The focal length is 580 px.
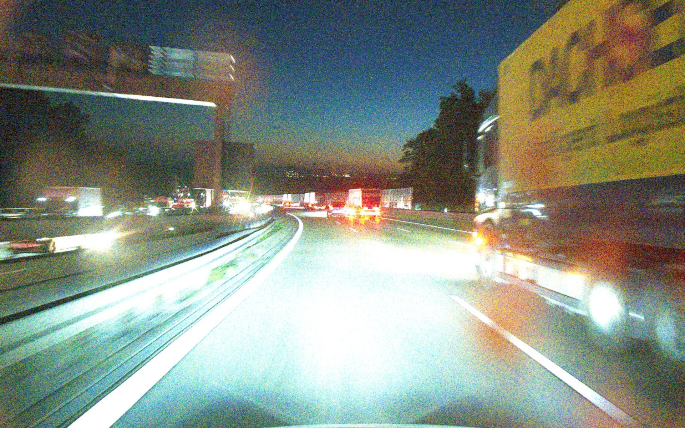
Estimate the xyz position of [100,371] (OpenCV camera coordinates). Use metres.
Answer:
(-2.37, 1.47, 5.51)

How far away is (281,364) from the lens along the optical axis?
576cm

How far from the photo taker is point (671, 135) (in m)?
5.01

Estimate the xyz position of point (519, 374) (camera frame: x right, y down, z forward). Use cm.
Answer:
(162, 148, 546)

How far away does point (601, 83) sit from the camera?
635cm

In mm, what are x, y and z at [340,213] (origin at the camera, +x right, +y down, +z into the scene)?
(-973, 295, 72298)

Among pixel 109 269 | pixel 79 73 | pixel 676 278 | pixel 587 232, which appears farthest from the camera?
pixel 79 73

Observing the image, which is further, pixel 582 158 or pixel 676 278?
pixel 582 158

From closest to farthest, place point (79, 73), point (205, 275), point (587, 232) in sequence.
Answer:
1. point (587, 232)
2. point (205, 275)
3. point (79, 73)

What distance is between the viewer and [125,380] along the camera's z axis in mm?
5264

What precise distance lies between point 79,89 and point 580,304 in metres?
19.6

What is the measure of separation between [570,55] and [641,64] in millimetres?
1754

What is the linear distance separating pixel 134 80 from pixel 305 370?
1799 cm

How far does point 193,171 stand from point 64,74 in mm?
5533

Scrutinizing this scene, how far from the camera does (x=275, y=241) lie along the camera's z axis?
88.8 feet

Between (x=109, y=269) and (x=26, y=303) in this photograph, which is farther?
(x=109, y=269)

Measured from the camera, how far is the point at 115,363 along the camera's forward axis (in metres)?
5.80

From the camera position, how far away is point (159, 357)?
236 inches

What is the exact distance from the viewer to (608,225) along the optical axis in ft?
20.4

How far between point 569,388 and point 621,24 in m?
3.51

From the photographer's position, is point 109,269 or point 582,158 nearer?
point 109,269

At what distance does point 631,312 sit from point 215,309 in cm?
580

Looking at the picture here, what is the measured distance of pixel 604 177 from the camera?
6.25 meters
